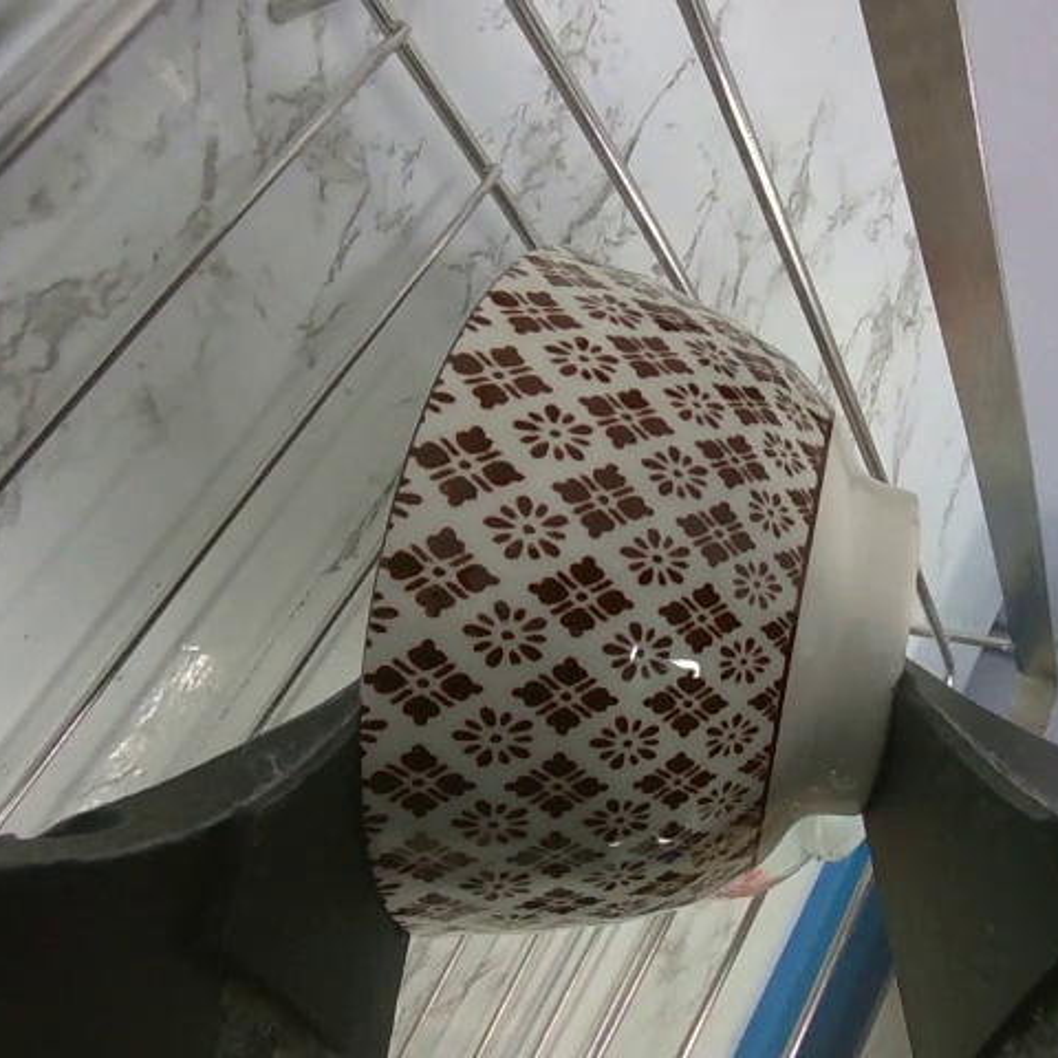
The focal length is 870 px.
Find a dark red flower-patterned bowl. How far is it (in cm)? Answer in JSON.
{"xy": [616, 638], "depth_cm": 9.7}
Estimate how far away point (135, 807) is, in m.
0.077
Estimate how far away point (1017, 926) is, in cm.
7.1
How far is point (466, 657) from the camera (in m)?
0.094
